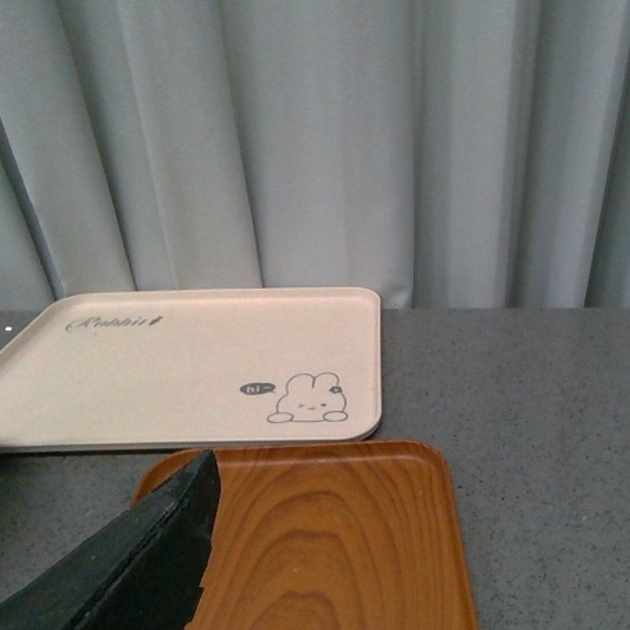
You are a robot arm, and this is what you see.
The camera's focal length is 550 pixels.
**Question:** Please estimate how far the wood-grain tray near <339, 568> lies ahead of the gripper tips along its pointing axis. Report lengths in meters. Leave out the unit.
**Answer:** 0.151

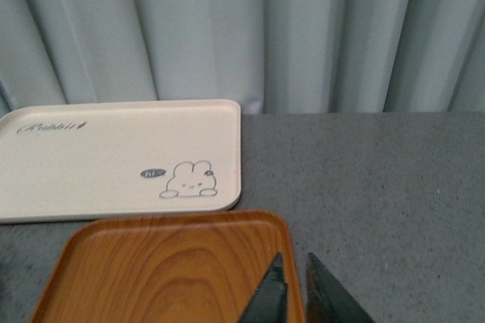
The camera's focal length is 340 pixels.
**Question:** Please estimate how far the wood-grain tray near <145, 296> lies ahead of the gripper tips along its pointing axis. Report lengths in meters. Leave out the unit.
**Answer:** 0.133

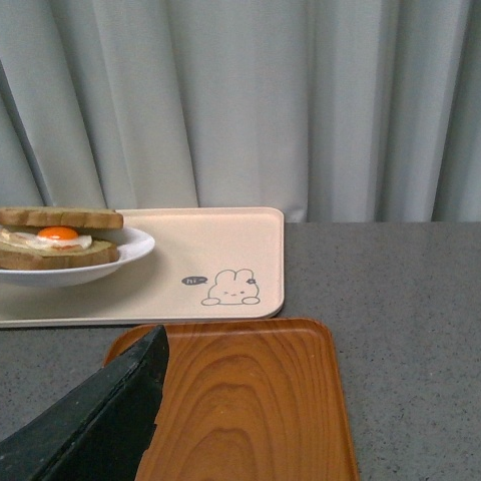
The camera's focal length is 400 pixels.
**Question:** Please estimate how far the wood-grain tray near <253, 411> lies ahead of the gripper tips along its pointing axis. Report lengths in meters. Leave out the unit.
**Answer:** 0.149

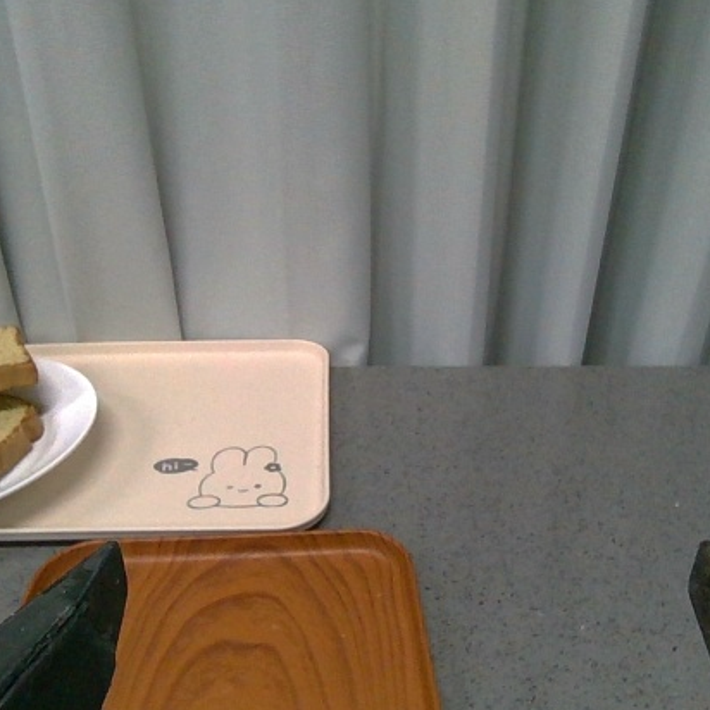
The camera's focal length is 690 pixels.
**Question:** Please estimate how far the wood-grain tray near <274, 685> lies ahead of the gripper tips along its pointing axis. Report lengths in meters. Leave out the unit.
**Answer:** 0.154

